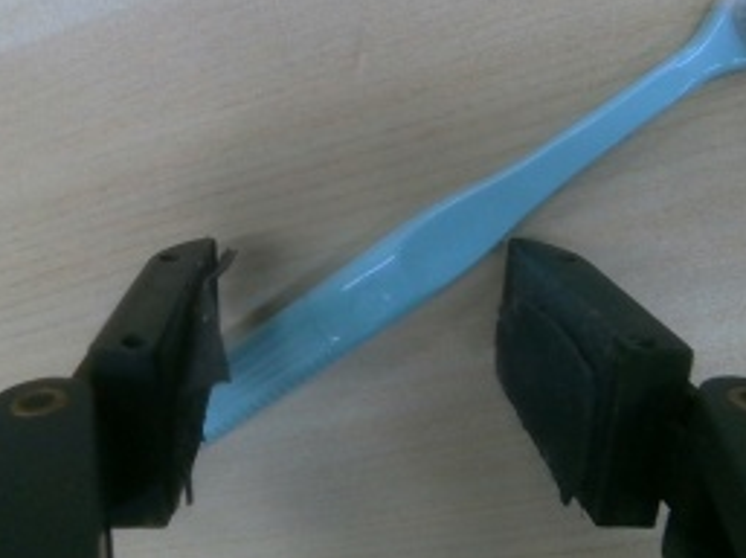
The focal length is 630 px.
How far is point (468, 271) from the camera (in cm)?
10.7
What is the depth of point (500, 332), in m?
0.102
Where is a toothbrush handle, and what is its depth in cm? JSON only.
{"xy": [442, 239], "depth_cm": 10.8}
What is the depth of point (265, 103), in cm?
10.8
